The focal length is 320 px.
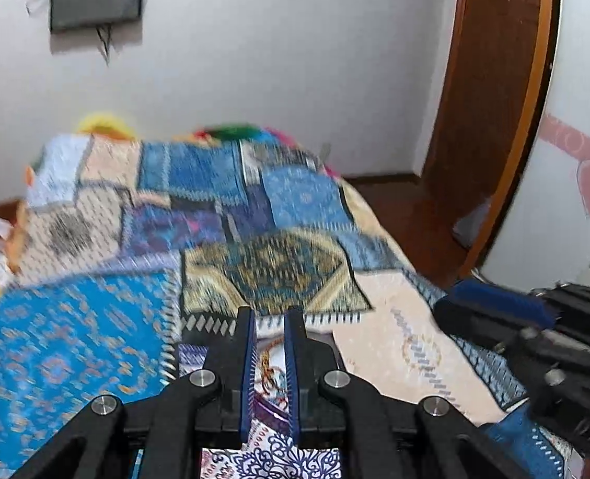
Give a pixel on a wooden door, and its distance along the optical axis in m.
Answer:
(496, 82), 1.472 m

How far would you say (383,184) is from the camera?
222.5cm

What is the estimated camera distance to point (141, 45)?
3.490ft

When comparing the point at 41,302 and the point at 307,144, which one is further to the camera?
the point at 307,144

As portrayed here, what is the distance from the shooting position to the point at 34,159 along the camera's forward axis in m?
1.067

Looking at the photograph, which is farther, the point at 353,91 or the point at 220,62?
the point at 353,91

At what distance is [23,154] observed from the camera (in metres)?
1.024

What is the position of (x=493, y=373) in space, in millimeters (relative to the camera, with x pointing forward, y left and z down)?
(325, -253, 168)

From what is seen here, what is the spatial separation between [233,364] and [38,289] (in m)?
0.353

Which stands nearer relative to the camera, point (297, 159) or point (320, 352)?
point (320, 352)

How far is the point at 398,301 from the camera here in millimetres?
413

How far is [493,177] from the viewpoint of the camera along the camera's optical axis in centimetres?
163.4

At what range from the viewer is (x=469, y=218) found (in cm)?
158.0

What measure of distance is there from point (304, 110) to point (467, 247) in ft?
3.829

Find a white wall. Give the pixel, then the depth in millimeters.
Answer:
(298, 55), 1428 millimeters

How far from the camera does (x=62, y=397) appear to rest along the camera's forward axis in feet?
0.653

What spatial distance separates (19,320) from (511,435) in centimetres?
50.2

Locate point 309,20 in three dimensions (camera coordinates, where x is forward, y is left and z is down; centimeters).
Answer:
(133.0, -8.9, -108.9)

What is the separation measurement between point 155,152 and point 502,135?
1.799 metres
